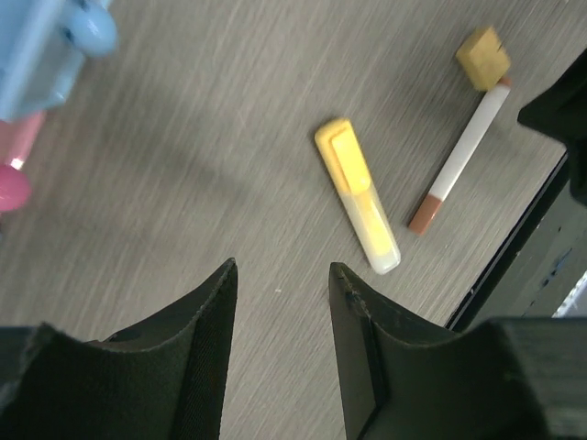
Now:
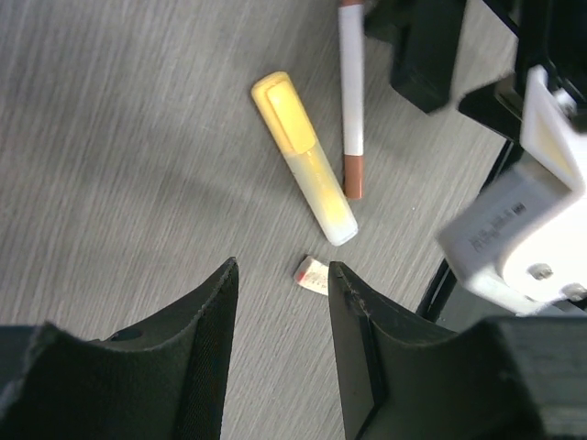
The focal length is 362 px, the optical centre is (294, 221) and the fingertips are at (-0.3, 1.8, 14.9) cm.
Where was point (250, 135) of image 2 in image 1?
[310, 172]
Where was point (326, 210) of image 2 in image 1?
[372, 243]
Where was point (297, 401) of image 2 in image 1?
[316, 414]
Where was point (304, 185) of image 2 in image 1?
[354, 220]
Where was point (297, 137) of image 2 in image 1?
[354, 180]
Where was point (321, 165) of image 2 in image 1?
[373, 205]
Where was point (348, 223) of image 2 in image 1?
[393, 254]
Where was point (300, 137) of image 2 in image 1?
[357, 180]
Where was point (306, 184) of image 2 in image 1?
[357, 220]
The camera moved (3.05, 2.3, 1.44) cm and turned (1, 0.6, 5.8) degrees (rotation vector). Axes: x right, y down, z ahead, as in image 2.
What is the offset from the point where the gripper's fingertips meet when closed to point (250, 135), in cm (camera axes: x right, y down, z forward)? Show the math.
In image 1: (310, 172)
Lens distortion: small
Corrected for the turn = (310, 172) rotated by (-1, -0.6, -5.8) degrees = (301, 177)
Disparity in x = 301 - 250 = 51 px
Pixels from centre = 301 - 294 = 7 px
Depth = (focal length * move right - pixels from centre * move ahead) / disparity = (362 * 3.05 - 7 * 1.44) / 51 = (1104.1 - 10.08) / 51 = 1094.02 / 51 = 21.5 cm
Right of the camera = (x - centre x) * depth / focal length = (250 - 294) * 21.5 / 362 = -2.6 cm
Down from the camera = (y - centre y) * depth / focal length = (135 - 221) * 21.5 / 362 = -5.1 cm
Offset = (right, down, depth) - fingertips = (-2.6, -5.1, 21.5) - (-0.3, 1.8, 14.9) = (-2.3, -6.9, 6.6) cm
Between the fingers? no
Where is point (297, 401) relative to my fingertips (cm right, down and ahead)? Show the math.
In image 1: (316, 414)
Lens distortion: small
Corrected for the turn = (316, 414) rotated by (-1, -0.6, -5.8) degrees = (332, 419)
Disparity in x = 332 - 297 = 35 px
Pixels from centre = 332 - 294 = 38 px
Depth = (focal length * move right - pixels from centre * move ahead) / disparity = (362 * 3.05 - 38 * 1.44) / 35 = (1104.1 - 54.72) / 35 = 1049.38 / 35 = 30.0 cm
Right of the camera = (x - centre x) * depth / focal length = (297 - 294) * 30.0 / 362 = 0.2 cm
Down from the camera = (y - centre y) * depth / focal length = (401 - 221) * 30.0 / 362 = 14.9 cm
Offset = (right, down, depth) - fingertips = (0.2, 14.9, 30.0) - (-0.3, 1.8, 14.9) = (0.5, 13.1, 15.1) cm
Between the fingers? no
